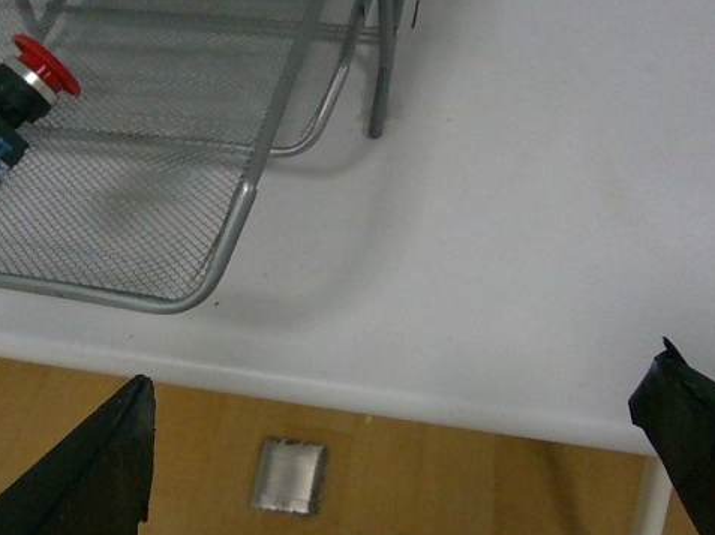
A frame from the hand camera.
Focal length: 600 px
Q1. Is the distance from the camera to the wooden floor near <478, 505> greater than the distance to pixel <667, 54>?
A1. Yes.

